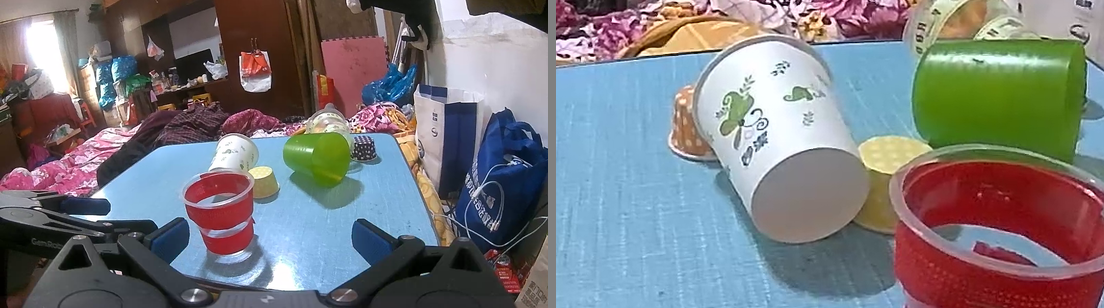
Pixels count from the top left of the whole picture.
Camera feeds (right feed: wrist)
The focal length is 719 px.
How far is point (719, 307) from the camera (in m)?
0.276
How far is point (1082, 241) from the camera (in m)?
0.226
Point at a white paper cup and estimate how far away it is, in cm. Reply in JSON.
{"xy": [779, 148], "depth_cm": 28.3}
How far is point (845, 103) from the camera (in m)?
0.434
